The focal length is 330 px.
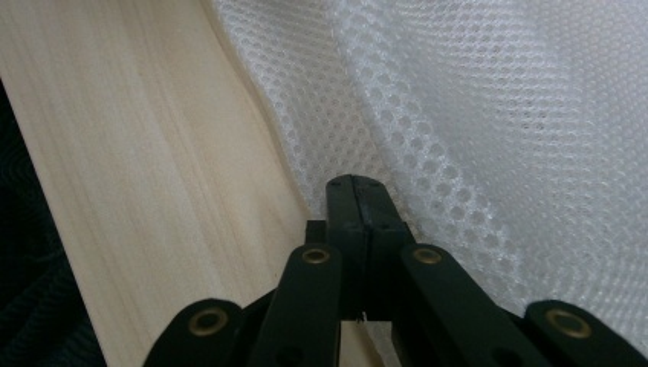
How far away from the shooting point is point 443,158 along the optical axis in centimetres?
9.9

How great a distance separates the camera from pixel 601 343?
0.05 metres

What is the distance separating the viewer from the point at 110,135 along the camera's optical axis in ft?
0.38

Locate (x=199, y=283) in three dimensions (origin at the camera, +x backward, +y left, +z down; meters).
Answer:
(-0.109, 0.041, 0.033)

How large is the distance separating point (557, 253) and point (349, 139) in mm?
70

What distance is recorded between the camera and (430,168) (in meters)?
0.10

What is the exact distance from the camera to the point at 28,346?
0.13m

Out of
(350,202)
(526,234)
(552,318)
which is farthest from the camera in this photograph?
(526,234)

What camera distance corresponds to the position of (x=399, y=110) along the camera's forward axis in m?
0.10

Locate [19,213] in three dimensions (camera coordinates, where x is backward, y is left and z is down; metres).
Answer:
(-0.141, 0.130, 0.013)

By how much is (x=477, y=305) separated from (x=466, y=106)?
0.237 feet

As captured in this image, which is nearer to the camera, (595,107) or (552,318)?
(552,318)

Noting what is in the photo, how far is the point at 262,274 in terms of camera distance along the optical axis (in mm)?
110

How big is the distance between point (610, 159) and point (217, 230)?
128 millimetres

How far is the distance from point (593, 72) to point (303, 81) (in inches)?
4.14

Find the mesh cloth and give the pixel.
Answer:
(497, 130)

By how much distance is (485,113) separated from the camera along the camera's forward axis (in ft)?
0.35
